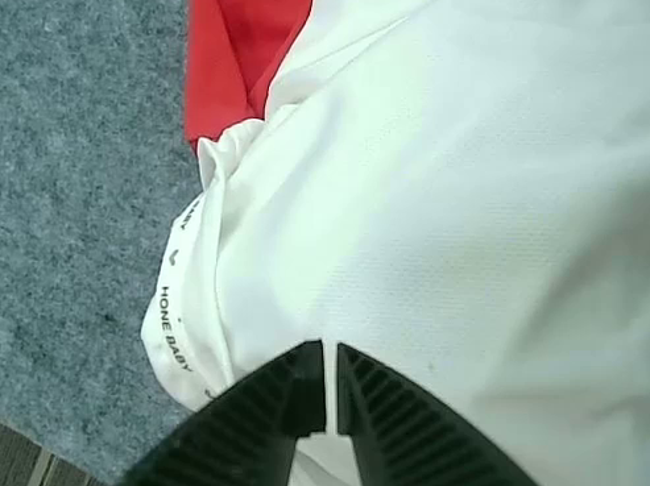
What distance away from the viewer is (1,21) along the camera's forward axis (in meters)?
0.260

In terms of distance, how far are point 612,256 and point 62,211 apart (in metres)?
0.224

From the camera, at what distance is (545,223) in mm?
140

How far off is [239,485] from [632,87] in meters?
0.128

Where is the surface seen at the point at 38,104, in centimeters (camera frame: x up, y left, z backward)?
(5.9, 12.1, -26.2)

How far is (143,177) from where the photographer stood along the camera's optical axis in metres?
0.258

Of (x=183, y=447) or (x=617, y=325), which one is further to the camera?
(x=617, y=325)

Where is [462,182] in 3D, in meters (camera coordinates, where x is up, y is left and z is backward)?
(0.015, -0.034, -0.147)

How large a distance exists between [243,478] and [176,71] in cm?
19.6

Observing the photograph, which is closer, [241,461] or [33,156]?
[241,461]

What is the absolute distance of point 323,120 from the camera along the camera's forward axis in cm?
17.4

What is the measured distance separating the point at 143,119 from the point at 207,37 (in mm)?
48

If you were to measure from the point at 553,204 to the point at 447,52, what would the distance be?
0.173ft

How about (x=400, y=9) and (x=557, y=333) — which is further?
(x=400, y=9)

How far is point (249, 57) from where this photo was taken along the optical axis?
229mm

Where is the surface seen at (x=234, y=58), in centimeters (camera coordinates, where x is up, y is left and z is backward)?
(6.9, 3.4, -22.6)

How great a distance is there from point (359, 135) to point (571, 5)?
6.7 centimetres

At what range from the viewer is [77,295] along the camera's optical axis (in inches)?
10.75

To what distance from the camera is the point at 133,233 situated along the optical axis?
0.862 feet

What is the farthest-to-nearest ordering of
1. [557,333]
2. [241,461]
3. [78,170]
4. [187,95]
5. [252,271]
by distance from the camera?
[78,170] → [187,95] → [252,271] → [557,333] → [241,461]

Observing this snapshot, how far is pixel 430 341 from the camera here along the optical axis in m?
0.144

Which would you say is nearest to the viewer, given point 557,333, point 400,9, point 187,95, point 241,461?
point 241,461

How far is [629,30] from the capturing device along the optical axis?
0.152 m
